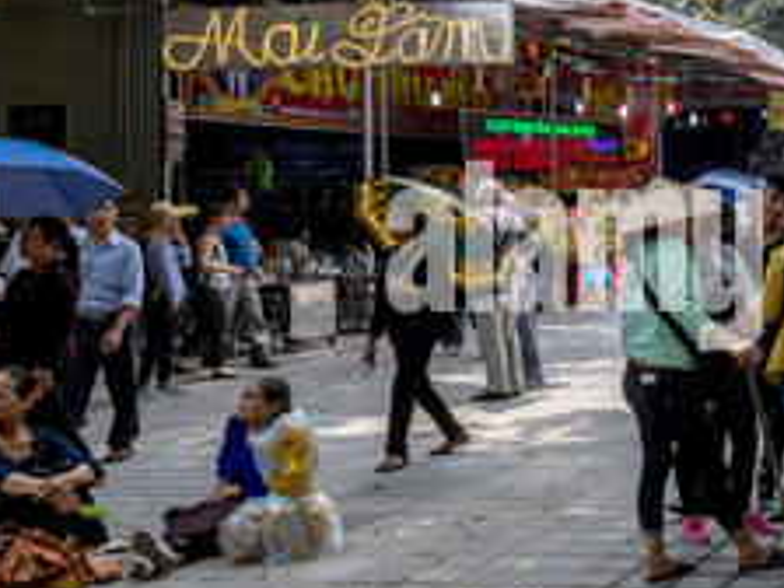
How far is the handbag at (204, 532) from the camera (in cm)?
726.6
